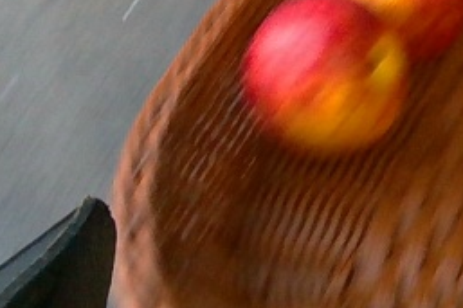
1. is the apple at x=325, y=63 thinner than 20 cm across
yes
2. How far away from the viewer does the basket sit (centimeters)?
28.9
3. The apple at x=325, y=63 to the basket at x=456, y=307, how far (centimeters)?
11.1
